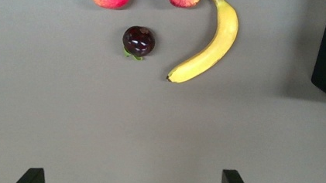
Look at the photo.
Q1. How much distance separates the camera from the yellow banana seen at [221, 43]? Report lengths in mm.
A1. 565 mm

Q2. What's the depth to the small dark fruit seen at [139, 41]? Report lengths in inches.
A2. 21.7 in

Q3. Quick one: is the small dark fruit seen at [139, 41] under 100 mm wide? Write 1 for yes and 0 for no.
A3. 1

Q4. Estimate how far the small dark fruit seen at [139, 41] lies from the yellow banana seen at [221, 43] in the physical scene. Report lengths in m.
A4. 0.153 m

